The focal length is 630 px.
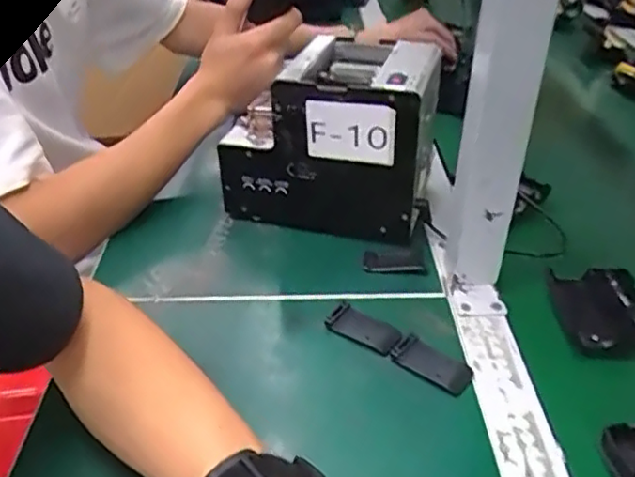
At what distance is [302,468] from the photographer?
340 mm

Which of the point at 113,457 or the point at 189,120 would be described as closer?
the point at 113,457

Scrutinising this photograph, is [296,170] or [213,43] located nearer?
[296,170]

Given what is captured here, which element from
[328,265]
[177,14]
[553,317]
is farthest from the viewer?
[177,14]

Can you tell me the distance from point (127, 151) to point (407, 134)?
286 millimetres

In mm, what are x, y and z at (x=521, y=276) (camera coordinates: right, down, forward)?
(169, 31, 518)

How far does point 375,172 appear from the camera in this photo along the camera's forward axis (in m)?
0.538

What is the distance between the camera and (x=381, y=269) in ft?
1.750

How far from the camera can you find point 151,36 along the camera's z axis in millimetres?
866

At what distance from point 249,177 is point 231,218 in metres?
0.050

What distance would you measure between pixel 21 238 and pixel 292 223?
0.271 metres

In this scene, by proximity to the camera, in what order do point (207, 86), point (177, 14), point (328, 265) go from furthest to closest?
point (177, 14), point (207, 86), point (328, 265)

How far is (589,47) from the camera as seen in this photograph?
1.068 meters

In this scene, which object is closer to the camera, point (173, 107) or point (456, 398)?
point (456, 398)

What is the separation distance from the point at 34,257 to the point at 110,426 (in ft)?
0.357

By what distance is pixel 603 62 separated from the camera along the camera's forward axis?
3.320 ft

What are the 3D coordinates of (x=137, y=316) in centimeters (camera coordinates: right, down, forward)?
(-11.6, 5.1, 40.6)

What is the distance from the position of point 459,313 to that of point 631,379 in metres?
0.129

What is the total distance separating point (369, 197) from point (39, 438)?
31.5 cm

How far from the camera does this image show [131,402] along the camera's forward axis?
1.194 feet

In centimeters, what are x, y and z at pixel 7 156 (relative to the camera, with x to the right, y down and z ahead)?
(-26.4, -7.0, 53.4)

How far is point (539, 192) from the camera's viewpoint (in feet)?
1.987

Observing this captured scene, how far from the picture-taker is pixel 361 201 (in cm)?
55.3
